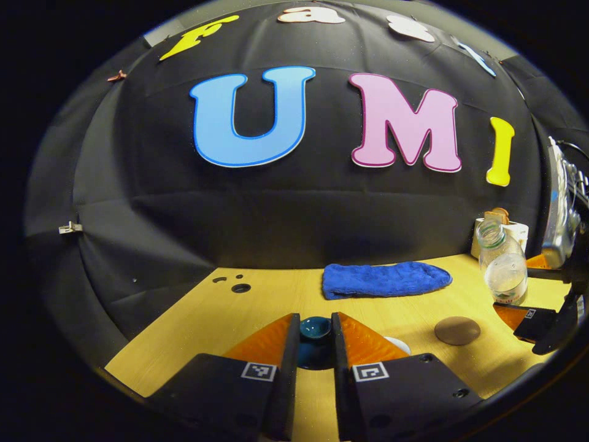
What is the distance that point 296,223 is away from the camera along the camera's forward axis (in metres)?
0.520

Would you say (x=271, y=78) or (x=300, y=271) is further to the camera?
(x=300, y=271)

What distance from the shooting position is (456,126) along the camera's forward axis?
1.224 ft

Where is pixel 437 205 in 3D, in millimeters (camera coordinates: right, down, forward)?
(411, -55, 465)

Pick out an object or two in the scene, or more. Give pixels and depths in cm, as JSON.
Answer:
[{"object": "dark teal ceramic lid", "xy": [315, 328], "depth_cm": 11.8}]

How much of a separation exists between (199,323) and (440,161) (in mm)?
743

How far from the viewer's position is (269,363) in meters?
0.072

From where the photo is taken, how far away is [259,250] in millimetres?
577

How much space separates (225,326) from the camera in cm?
32.8

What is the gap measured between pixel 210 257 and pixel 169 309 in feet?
0.864

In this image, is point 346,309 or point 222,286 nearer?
point 346,309

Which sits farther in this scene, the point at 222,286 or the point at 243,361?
the point at 222,286

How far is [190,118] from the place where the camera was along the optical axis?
40.7 centimetres

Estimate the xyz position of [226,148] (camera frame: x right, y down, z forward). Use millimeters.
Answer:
(-166, -193, 425)

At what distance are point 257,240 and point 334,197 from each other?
0.250 metres

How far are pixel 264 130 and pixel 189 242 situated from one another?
1.402 ft

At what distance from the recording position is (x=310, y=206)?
0.495 m

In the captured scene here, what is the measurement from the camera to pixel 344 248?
54.5cm
